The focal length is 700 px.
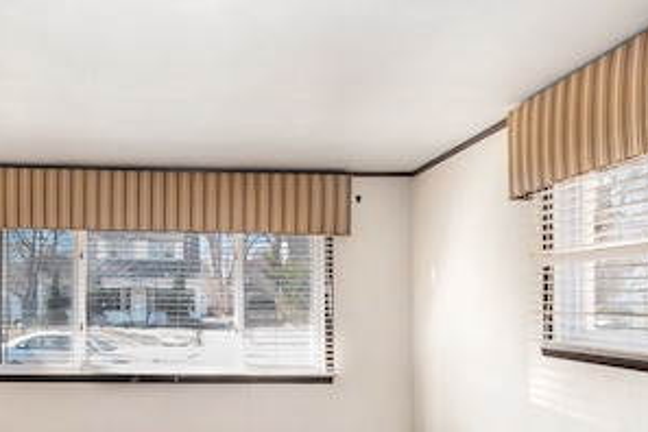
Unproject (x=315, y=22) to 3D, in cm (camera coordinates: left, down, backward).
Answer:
(4, -68, -263)

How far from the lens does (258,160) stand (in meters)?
4.90

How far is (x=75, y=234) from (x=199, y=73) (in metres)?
2.43

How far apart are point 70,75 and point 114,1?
0.83m

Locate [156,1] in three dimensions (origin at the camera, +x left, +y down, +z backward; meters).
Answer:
(0.57, -0.71, -2.38)

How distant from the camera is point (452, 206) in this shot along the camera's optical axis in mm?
4743

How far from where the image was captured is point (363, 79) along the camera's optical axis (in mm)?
3281

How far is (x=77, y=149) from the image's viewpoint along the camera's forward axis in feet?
14.7

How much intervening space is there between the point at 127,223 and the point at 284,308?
133 centimetres

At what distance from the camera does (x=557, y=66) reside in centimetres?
320

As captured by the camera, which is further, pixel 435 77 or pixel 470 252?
pixel 470 252

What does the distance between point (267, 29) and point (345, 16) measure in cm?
30

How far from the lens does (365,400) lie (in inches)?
206

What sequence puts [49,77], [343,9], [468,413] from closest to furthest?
[343,9] → [49,77] → [468,413]

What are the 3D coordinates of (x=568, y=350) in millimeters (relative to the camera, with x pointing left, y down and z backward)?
(-1080, 612, -3261)

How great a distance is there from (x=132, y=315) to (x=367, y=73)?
279cm

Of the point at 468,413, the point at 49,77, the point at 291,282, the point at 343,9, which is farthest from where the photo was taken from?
the point at 291,282

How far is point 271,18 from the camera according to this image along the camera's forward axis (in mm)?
2570

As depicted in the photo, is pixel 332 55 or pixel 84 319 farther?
pixel 84 319

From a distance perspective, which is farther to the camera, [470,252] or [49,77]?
[470,252]

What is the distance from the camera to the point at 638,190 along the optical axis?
297 centimetres

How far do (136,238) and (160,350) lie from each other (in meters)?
0.84

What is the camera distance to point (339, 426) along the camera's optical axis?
5.15 m
